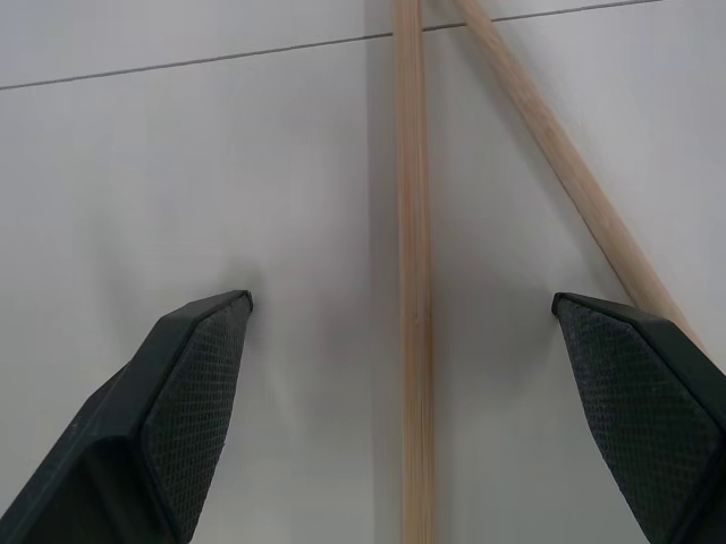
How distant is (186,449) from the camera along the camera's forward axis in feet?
0.218

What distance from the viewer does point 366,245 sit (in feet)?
0.349

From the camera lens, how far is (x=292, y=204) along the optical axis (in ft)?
0.358

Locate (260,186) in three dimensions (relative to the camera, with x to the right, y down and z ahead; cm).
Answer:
(-2.5, -2.1, 11.0)

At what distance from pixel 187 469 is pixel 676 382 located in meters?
0.071

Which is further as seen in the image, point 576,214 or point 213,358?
point 576,214

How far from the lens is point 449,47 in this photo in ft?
0.374

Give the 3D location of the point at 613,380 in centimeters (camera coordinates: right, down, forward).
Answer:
(4.3, 1.9, 7.7)

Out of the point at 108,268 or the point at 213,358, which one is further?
the point at 108,268

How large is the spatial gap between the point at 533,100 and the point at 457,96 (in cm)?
1.9

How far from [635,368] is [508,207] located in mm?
49

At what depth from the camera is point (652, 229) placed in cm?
10.4

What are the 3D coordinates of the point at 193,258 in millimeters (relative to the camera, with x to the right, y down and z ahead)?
(-41, -3, 107)

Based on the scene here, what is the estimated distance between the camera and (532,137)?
4.34 inches

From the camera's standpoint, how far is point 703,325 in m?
0.100

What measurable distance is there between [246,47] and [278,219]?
1.95 inches

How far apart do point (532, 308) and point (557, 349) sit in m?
0.011

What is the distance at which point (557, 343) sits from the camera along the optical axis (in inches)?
4.01

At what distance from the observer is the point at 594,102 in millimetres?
110

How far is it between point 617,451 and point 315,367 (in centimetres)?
6.1
